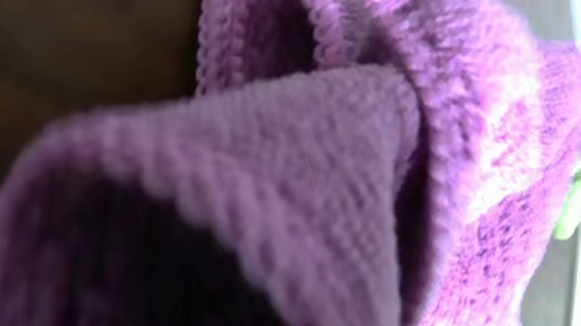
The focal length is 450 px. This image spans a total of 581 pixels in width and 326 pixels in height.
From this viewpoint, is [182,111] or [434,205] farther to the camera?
[434,205]

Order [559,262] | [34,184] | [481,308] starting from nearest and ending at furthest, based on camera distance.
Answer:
[34,184] < [481,308] < [559,262]

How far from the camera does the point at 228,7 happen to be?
3.01 inches

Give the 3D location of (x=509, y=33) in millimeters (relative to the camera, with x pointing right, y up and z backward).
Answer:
(43, 26, -86)

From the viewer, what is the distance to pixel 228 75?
0.077 m

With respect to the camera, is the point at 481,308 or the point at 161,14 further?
the point at 481,308

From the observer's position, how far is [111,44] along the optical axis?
6.4 centimetres

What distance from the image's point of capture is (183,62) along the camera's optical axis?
0.074 metres

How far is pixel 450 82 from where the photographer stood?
0.261ft

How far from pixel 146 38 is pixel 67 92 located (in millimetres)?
15

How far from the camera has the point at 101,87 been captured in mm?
63

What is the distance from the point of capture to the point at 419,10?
85 millimetres

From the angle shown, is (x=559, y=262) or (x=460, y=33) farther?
(x=559, y=262)

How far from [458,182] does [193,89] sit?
5.0 centimetres

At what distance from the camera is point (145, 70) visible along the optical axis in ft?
0.226

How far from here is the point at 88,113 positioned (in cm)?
6.2

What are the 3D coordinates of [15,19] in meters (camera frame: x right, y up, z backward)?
(-0.033, 0.017, -0.054)

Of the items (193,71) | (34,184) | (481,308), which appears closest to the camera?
(34,184)

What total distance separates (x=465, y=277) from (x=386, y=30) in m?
0.072

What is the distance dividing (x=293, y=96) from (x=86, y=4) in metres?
0.030

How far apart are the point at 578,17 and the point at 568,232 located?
29.0cm

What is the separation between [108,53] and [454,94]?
0.189 feet

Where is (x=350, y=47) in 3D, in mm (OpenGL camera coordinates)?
(11, 20, -78)
